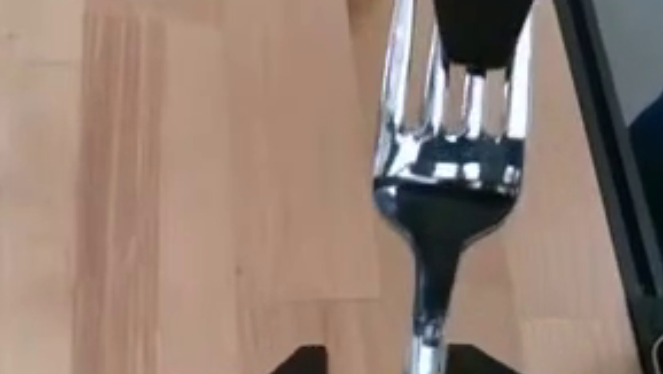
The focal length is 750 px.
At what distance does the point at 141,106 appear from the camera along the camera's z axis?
0.796 feet

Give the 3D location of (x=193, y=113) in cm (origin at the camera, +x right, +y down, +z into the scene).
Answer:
(-4.5, -2.4, 24.7)

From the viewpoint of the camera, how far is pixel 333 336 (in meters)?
0.225

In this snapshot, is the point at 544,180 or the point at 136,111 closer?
the point at 136,111

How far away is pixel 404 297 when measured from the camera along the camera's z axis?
0.238 metres

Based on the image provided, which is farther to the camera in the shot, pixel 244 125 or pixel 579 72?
pixel 579 72

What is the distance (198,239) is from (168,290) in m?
0.019

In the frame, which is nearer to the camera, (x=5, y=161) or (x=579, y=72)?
(x=5, y=161)

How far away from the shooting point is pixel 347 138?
0.850 feet

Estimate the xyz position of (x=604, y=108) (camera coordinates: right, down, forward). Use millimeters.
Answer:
(108, -30, 301)

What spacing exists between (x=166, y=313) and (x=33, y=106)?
0.078 meters

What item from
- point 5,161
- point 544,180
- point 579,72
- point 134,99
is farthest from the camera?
point 579,72

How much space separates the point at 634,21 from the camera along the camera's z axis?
5.002ft

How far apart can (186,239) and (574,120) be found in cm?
15.8

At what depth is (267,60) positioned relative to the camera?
0.265 m

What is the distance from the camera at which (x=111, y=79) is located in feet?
0.803

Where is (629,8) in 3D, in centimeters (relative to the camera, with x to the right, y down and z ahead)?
(59.9, -35.7, 154.3)

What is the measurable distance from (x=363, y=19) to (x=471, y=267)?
0.102 m

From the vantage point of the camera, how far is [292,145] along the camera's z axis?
252 mm

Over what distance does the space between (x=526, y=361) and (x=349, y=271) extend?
2.56 inches

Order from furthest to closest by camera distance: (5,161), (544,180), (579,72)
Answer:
(579,72), (544,180), (5,161)

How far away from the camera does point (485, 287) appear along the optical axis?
247mm
